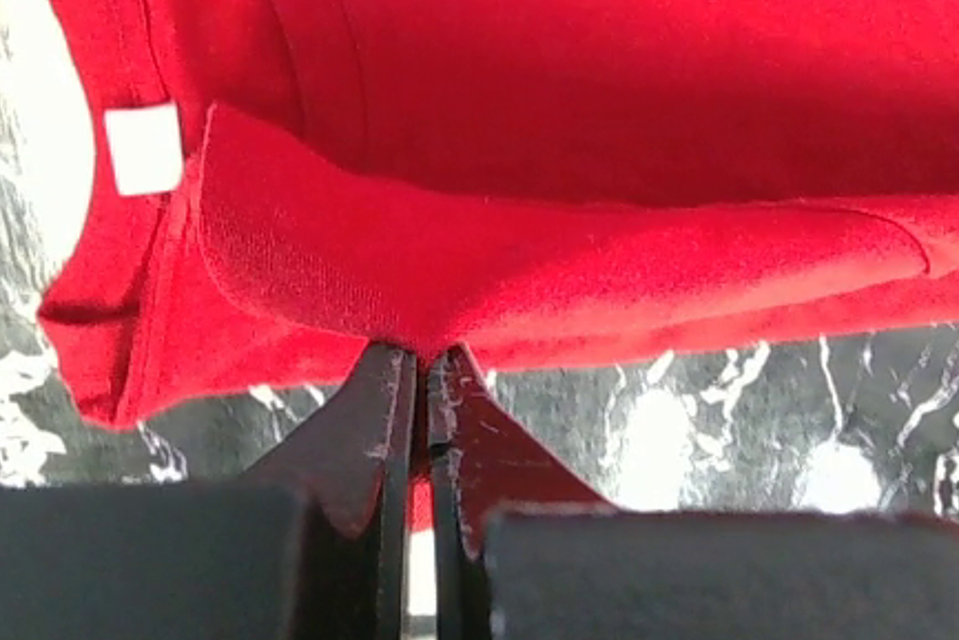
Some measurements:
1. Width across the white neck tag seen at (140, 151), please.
Close to 21 mm.
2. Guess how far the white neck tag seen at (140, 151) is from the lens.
The white neck tag seen at (140, 151) sits about 260 mm away.
